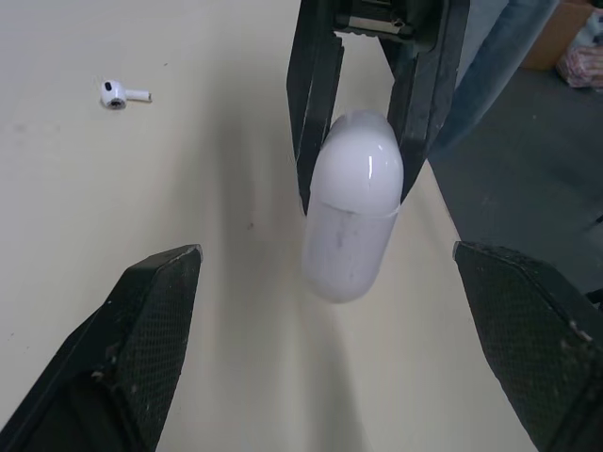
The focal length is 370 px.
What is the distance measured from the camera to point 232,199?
8.29 inches

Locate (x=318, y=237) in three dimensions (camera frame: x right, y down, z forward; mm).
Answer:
(4, 3, 85)

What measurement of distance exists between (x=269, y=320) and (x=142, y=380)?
4.08 inches

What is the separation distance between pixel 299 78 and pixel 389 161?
0.040 m

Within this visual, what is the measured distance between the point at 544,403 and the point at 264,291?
125 millimetres

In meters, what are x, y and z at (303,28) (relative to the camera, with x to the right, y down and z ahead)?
(0.001, -0.060, 0.111)

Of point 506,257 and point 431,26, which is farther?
point 431,26

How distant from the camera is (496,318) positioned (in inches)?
3.11

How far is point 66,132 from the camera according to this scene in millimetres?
218

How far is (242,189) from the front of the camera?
0.217m

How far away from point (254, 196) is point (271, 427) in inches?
4.80

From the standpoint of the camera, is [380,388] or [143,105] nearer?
[380,388]

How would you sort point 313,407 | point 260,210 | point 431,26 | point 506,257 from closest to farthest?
point 506,257 < point 431,26 < point 313,407 < point 260,210

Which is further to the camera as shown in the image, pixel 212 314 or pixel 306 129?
pixel 212 314

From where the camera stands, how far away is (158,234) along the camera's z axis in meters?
0.184

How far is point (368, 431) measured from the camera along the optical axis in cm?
14.3

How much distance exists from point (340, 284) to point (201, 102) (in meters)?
0.224

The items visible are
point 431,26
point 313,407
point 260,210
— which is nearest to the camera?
point 431,26

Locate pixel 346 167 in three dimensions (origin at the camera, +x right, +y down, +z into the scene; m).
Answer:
(0.010, -0.013, 0.081)

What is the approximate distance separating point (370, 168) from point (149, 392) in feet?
0.203

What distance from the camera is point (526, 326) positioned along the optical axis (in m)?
0.069

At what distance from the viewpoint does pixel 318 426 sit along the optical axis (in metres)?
0.141

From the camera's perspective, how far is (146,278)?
72 mm
